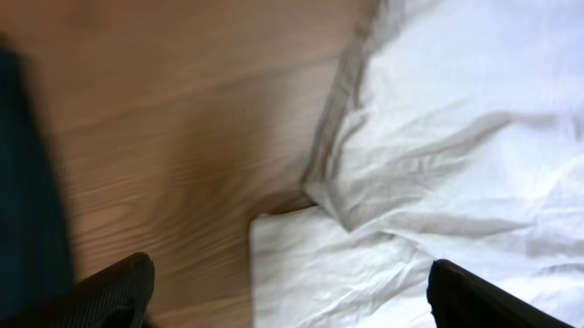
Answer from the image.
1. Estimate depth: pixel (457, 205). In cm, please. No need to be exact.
32 centimetres
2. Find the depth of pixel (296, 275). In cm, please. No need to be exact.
32 centimetres
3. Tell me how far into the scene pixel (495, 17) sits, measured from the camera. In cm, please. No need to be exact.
28 centimetres
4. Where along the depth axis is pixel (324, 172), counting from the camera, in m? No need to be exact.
0.31 metres
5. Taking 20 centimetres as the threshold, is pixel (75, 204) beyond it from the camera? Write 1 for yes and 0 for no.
1
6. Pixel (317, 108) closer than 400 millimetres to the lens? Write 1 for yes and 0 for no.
1
